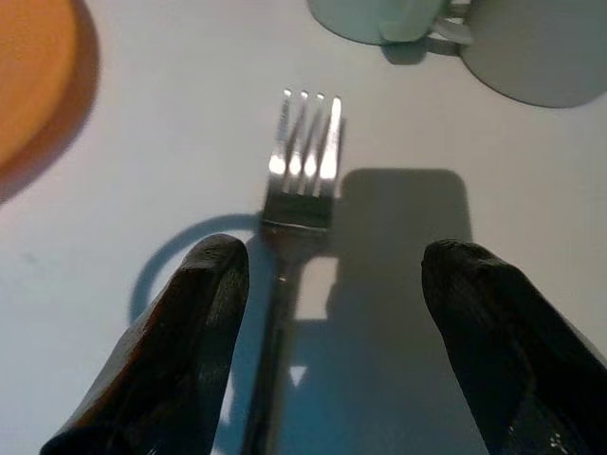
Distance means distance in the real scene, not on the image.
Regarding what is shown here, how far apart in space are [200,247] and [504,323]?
0.221 feet

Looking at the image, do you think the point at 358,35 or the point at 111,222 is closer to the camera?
the point at 111,222

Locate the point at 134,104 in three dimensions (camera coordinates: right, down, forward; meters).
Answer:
(-0.076, -0.054, 0.175)

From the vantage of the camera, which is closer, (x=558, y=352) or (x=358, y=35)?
(x=558, y=352)

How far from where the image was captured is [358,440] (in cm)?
11.2

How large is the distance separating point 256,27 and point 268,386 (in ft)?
0.593

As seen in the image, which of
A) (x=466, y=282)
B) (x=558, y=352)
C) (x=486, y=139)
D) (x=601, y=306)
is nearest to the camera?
(x=558, y=352)

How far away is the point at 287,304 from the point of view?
13.3cm

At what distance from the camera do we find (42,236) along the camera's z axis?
0.461 ft

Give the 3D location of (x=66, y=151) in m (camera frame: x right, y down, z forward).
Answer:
(-0.097, -0.030, 0.159)

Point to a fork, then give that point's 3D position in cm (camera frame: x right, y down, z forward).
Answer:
(298,180), at (-0.1, -1.7, 15.7)

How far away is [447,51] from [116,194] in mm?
175

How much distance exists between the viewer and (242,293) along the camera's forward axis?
100mm

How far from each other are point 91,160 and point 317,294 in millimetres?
107

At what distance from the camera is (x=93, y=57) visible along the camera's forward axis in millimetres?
187

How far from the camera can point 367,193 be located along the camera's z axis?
155 millimetres

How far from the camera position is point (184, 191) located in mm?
152

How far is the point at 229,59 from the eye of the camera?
0.636ft
